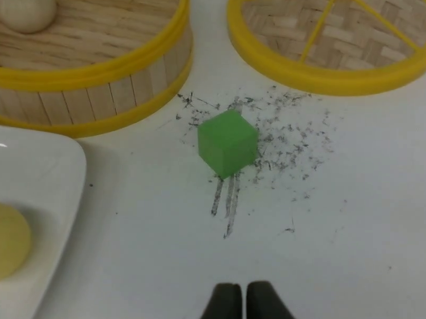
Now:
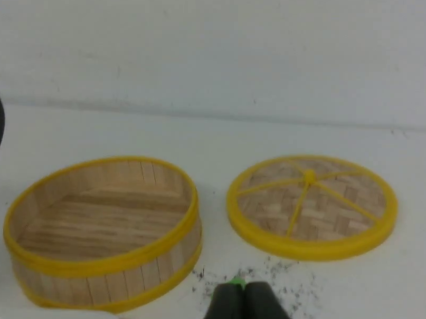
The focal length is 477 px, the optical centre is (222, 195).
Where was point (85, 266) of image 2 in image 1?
[35, 76]
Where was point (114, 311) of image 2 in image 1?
[76, 135]
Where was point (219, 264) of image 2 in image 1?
[212, 89]
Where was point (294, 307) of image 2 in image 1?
[298, 149]
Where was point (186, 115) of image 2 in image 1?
out of view
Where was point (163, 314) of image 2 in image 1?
[138, 145]
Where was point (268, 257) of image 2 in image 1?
[274, 85]
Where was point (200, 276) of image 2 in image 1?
[186, 101]
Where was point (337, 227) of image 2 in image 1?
[366, 54]
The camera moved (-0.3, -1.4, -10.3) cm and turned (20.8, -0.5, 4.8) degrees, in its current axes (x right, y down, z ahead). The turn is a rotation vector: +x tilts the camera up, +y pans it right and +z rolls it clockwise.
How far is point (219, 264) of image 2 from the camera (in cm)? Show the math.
In image 1: (212, 89)
Lens distortion: small
Without the rotation = (212, 89) rotated by (-20.8, 0.5, -4.8) degrees = (215, 265)
Disparity in x = 215 - 219 = -4 px, too small to triangulate
Depth ≈ 55.6 cm
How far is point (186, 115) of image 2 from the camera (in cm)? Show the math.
In image 1: out of view, so can't triangulate
Depth ≈ 92.7 cm
